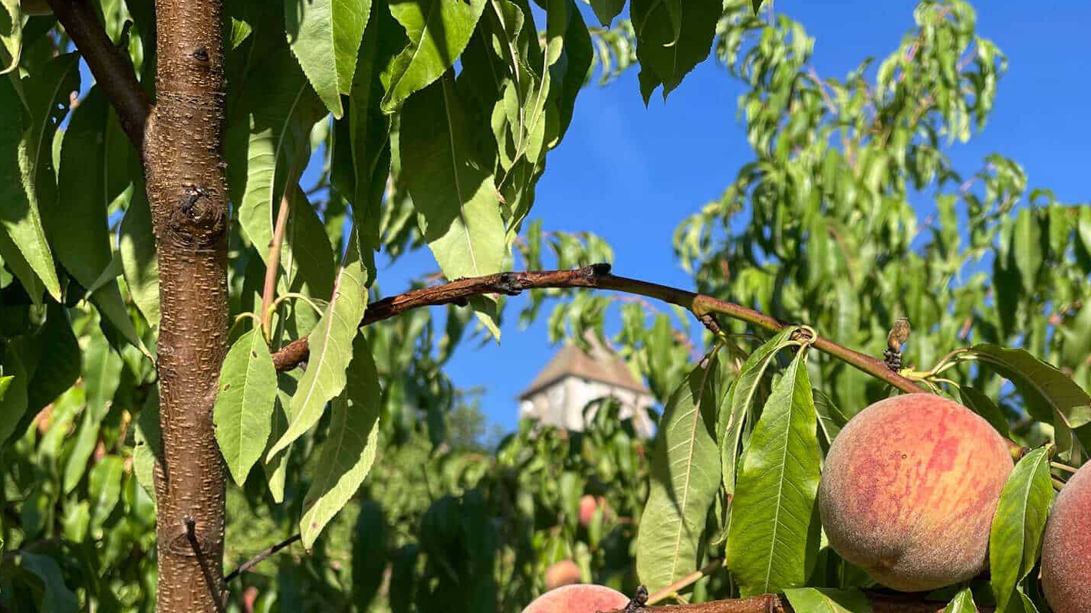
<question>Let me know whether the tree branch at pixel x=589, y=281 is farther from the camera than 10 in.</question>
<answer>Yep</answer>
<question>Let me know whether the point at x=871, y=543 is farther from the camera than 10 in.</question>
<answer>Yep</answer>
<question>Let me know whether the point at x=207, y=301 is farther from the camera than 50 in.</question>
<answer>Nope</answer>
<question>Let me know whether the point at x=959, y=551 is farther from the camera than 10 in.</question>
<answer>Yep</answer>
